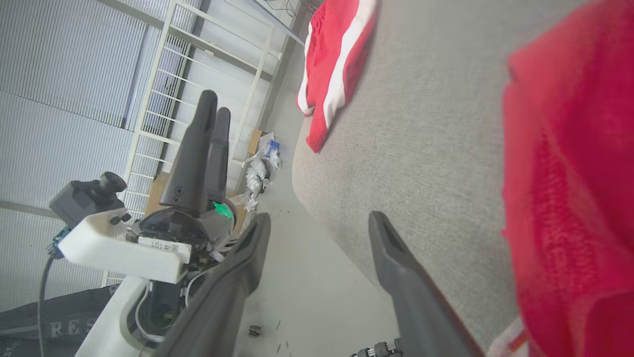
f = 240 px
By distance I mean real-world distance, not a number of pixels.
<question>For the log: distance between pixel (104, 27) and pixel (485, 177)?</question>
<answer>Approximately 254.3 centimeters.</answer>
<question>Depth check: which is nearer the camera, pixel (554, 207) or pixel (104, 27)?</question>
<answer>Pixel (554, 207).</answer>
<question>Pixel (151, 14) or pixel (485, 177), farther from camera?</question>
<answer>Pixel (151, 14).</answer>
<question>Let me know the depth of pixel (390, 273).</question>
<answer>Approximately 8.2 centimeters.</answer>
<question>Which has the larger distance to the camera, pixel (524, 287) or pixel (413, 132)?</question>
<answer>Pixel (413, 132).</answer>
